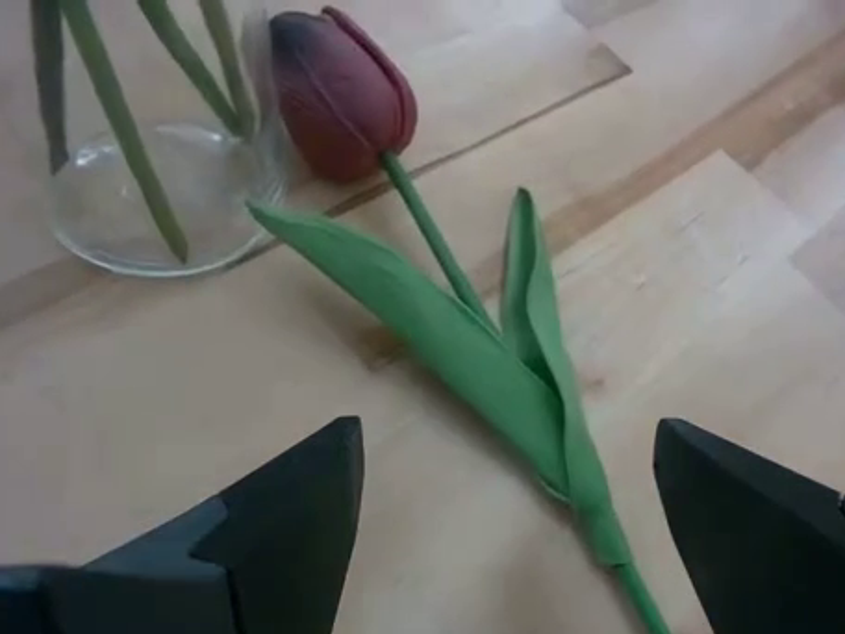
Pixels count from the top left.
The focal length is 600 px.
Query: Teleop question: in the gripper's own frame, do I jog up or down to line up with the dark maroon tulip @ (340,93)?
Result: Up
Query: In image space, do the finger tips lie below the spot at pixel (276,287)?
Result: Yes
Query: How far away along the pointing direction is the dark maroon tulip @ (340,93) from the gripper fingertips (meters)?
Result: 0.082 meters
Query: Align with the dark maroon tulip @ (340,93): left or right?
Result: Left
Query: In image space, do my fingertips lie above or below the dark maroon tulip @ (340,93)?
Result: Below
